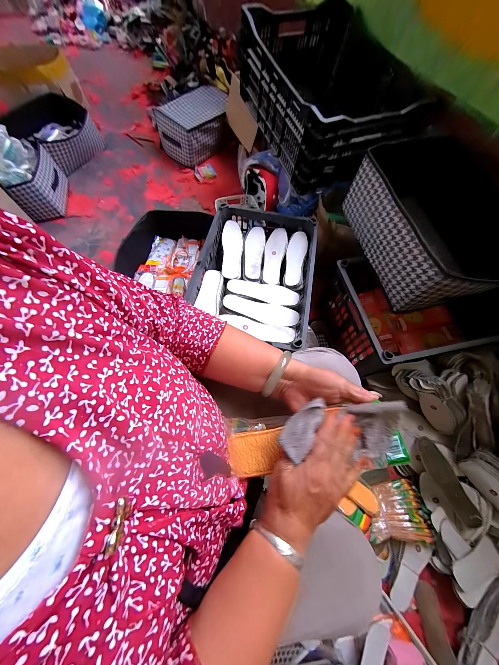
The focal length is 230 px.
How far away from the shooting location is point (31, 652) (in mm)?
110

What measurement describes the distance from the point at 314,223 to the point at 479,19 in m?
0.555

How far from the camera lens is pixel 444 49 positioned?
0.645 m

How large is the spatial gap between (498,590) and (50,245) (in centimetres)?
113.6

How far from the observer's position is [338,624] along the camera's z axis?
11.60 inches

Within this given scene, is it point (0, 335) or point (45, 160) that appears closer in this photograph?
point (0, 335)

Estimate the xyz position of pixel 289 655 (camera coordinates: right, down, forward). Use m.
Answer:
(0.088, 0.708, 0.513)

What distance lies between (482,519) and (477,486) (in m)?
0.080

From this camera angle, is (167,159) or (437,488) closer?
(437,488)

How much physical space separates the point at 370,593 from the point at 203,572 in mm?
228

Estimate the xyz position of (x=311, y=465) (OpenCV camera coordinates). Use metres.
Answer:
(0.070, 0.150, 0.264)

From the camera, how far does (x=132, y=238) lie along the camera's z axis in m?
0.893

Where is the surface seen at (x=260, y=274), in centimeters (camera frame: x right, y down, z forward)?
(3.6, -18.7, 75.8)

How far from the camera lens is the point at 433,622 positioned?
0.582m

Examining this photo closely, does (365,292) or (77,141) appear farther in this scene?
(77,141)

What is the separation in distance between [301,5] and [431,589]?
2.012 metres

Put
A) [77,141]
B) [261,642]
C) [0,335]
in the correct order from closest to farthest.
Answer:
[0,335]
[261,642]
[77,141]

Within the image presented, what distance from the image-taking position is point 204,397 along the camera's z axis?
31.8cm

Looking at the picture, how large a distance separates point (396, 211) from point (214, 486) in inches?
26.68

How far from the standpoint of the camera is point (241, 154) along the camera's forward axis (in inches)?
41.87

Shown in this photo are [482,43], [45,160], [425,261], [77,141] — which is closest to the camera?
[425,261]

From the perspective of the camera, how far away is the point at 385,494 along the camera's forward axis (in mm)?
647

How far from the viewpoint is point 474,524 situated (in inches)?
24.62
